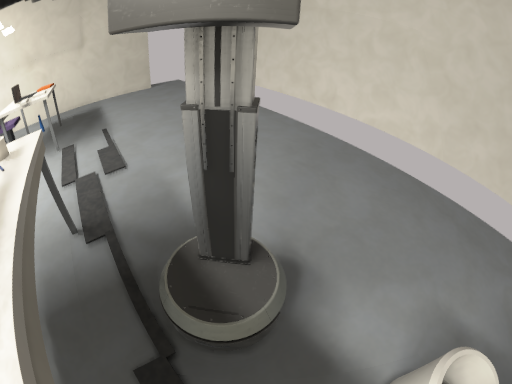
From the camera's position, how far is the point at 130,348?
0.82 meters

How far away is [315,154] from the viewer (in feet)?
7.85

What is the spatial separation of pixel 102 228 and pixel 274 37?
4521mm

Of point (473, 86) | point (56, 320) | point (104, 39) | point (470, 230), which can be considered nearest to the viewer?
point (56, 320)

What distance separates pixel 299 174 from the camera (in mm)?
2058

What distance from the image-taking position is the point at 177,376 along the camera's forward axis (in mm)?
738

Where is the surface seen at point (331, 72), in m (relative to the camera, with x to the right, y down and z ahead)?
(1.263, -2.000, 3.534)

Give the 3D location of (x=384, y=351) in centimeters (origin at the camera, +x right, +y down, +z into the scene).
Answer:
(61.4, 76.2, 85.1)

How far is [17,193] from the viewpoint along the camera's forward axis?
0.50m

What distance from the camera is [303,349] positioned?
89.5 centimetres

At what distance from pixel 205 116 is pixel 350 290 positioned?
1115 millimetres

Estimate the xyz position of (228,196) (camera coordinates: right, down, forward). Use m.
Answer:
(-0.090, 0.015, 0.778)

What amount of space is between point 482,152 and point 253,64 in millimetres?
3366

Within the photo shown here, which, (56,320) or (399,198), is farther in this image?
(399,198)

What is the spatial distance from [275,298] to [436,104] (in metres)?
3.24

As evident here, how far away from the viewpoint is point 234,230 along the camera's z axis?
0.87 metres

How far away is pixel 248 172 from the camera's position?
718 mm

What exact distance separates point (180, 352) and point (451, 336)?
141.9cm

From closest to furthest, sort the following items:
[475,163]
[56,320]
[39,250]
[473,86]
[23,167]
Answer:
[23,167] < [56,320] < [39,250] < [473,86] < [475,163]

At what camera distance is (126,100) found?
4018mm

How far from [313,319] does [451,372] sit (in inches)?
28.21

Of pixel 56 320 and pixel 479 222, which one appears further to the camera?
pixel 479 222
